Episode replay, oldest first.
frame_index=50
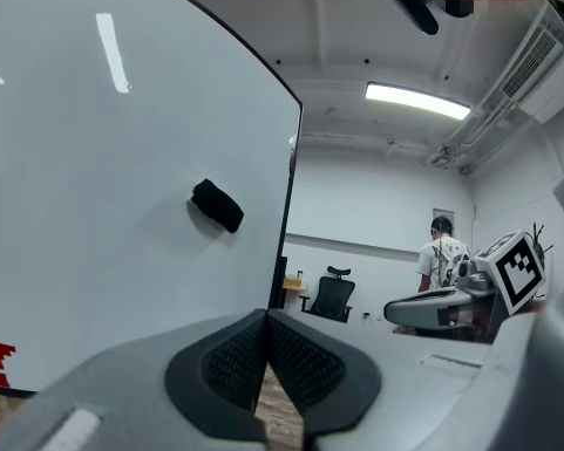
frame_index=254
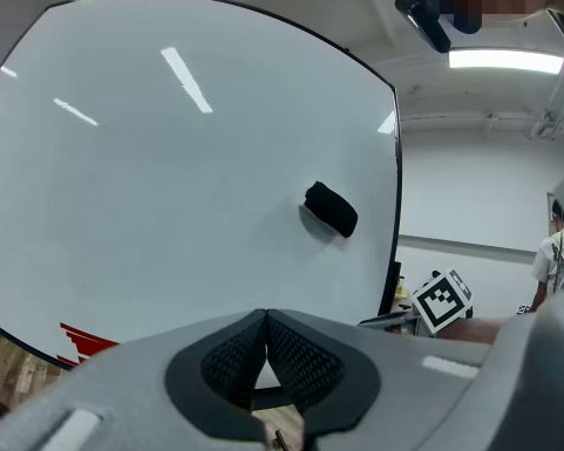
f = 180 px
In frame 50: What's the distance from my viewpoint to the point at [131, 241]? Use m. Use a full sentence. The distance between the lens and the point at [131, 241] is 0.229 metres.
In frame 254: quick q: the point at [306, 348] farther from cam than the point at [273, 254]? no
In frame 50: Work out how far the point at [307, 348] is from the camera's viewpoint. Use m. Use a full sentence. From the look of it, the point at [307, 348] is 0.071 metres from the camera.
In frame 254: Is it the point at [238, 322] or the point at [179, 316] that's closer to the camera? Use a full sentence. When the point at [238, 322] and the point at [179, 316] are compared by distance to the camera, the closer is the point at [238, 322].
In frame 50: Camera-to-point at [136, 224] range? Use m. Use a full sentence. The estimated depth of the point at [136, 224] from the camera is 0.234 metres.
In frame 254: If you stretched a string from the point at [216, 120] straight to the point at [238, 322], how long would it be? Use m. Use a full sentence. The point at [216, 120] and the point at [238, 322] are 0.304 metres apart.
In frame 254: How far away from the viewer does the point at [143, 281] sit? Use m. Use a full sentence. The point at [143, 281] appears at a camera distance of 0.221 metres.
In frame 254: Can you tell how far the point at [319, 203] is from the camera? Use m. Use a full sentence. Measured from the camera, the point at [319, 203] is 0.296 metres away.
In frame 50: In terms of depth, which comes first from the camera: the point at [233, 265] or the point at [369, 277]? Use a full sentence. Of the point at [233, 265] and the point at [369, 277], the one in front from the camera's view is the point at [233, 265].
